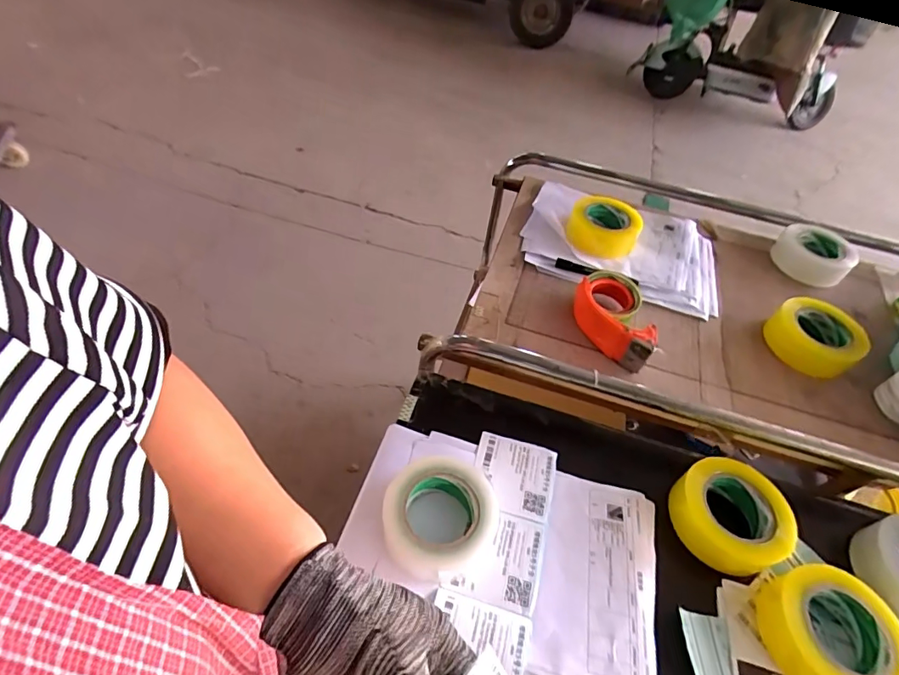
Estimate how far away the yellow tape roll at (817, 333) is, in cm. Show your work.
Edges: (778, 306), (851, 367)
Physical size ≈ 14.8 cm
Size in pixels = sqrt((851 - 778)^2 + (367 - 306)^2) = 95 px
Focal length ≈ 480 px
Depth = focal length * physical size / size in pixels = 480 * 14.8 / 95 = 74.8 cm
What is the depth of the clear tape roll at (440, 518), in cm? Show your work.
Edges: (435, 456), (435, 580)
Physical size ≈ 13.5 cm
Size in pixels = 580 - 456 = 124 px
Depth = focal length * physical size / size in pixels = 480 * 13.5 / 124 = 52.3 cm
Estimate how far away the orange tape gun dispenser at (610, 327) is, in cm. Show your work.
Edges: (579, 281), (654, 351)
Physical size ≈ 14.9 cm
Size in pixels = sqrt((654 - 579)^2 + (351 - 281)^2) = 103 px
Depth = focal length * physical size / size in pixels = 480 * 14.9 / 103 = 69.4 cm
